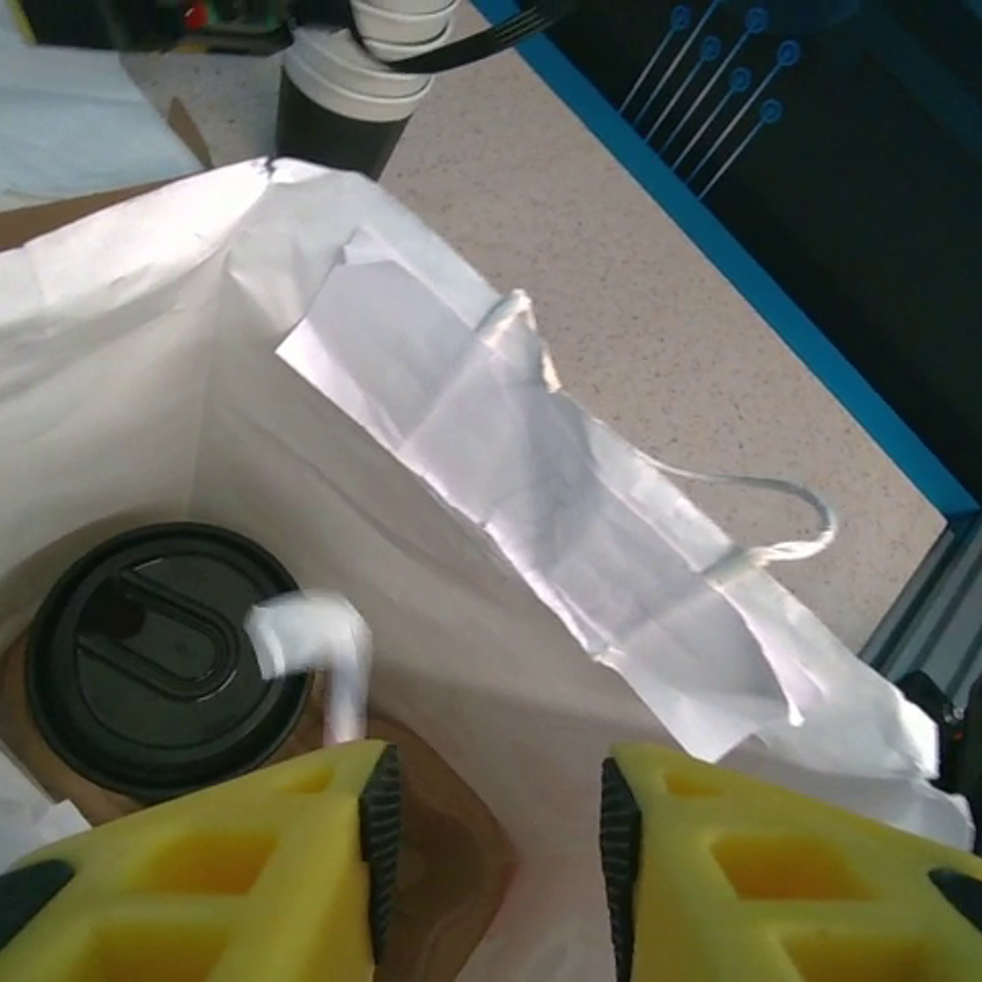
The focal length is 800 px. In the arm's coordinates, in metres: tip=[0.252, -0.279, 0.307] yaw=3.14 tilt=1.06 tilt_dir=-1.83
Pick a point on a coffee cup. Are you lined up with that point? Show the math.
Coffee cup: pixel (162, 655)
Where the gripper would land if it went straight down: (211, 905)
Error right in the image ≈ -0.039 m
Error up in the image ≈ 0.064 m
Image right, in the arm's axes = (cos(yaw), sin(yaw)) = (cos(3.14), sin(3.14)) = (-1.000, 0.002)
Image up, in the arm's axes = (-sin(yaw), cos(yaw)) = (-0.002, -1.000)
Move = error right × image right + error up × image up = -0.039 × (-1.000, 0.002) + 0.064 × (-0.002, -1.000) = (0.039, -0.064) m
Target = tip + move = (0.252, -0.279) + (0.039, -0.064) = (0.291, -0.343) m
Length of the move = √(0.039² + (-0.064)²) = 0.075 m
Lined up (within 0.02 m)? 0.075 ≥ 0.02, so no
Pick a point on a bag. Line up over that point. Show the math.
Bag: pixel (449, 410)
Where the gripper would land if it went straight down: (211, 905)
Error right in the image ≈ 0.014 m
Error up in the image ≈ 0.099 m
Image right, in the arm's axes = (cos(yaw), sin(yaw)) = (cos(3.14), sin(3.14)) = (-1.000, 0.002)
Image up, in the arm's axes = (-sin(yaw), cos(yaw)) = (-0.002, -1.000)
Move = error right × image right + error up × image up = 0.014 × (-1.000, 0.002) + 0.099 × (-0.002, -1.000) = (-0.014, -0.099) m
Target = tip + move = (0.252, -0.279) + (-0.014, -0.099) = (0.238, -0.378) m
Length of the move = √((-0.014)² + (-0.099)²) = 0.100 m
Lined up already (within 0.02 m)? 0.100 ≥ 0.02, so no
